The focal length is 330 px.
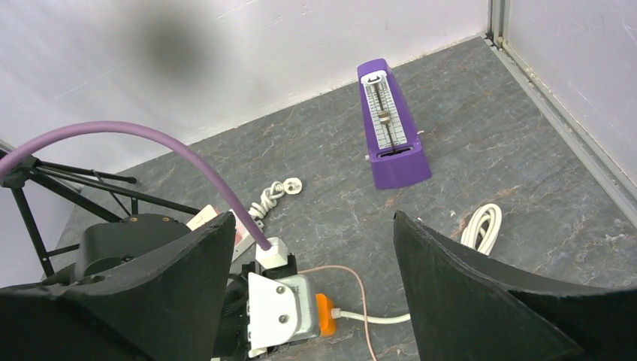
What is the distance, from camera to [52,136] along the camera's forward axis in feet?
0.631

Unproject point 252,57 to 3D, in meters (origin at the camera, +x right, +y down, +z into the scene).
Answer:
(-0.140, -0.270, 0.703)

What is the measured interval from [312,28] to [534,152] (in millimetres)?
469

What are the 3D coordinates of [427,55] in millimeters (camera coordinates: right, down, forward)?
(246, -281, 717)

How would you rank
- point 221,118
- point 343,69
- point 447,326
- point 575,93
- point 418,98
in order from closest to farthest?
point 447,326 < point 575,93 < point 418,98 < point 343,69 < point 221,118

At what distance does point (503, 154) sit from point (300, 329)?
431mm

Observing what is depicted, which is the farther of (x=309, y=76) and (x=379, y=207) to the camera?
(x=309, y=76)

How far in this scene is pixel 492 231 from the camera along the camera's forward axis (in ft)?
1.335

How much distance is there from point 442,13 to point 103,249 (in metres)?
0.717

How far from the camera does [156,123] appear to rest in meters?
0.816

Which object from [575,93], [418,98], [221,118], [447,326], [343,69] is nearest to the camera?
[447,326]

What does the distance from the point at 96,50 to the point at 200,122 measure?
254 millimetres

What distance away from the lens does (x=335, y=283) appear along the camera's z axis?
1.585ft

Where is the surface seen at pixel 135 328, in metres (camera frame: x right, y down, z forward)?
(-0.038, 0.031, 0.067)

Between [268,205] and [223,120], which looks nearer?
[268,205]

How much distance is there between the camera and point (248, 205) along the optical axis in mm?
640

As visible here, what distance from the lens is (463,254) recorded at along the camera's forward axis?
94 mm

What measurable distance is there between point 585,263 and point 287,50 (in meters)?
0.625

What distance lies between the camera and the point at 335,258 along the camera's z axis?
0.507m

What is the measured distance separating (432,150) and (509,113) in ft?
0.456

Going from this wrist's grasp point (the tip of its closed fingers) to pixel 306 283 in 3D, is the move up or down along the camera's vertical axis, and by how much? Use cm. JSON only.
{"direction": "down", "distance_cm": 5.7}

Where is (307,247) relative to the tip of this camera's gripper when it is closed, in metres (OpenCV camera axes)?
(-0.014, 0.091, 0.387)

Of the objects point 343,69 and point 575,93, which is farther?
point 343,69

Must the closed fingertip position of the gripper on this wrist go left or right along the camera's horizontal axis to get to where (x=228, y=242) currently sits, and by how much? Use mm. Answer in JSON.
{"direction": "left", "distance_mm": 36}

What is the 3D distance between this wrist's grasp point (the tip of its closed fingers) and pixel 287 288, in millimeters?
105

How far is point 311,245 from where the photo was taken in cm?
53.5

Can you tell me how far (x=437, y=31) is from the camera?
0.689 meters
